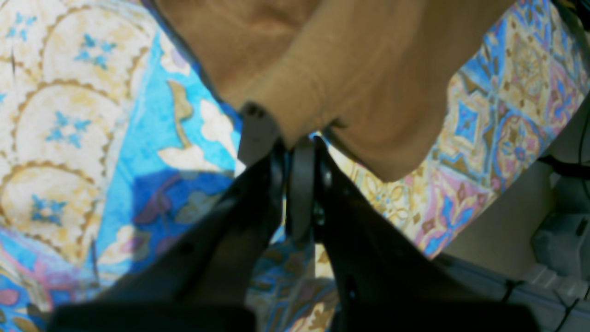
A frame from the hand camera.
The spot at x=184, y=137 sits 0.134 meters from the camera.
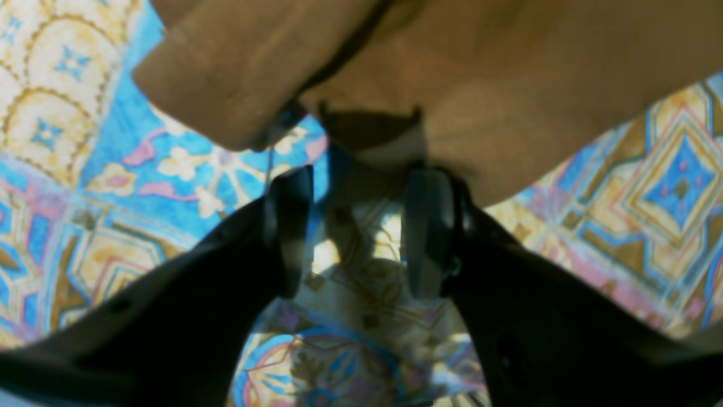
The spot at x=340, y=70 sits 0.110 meters from the camera.
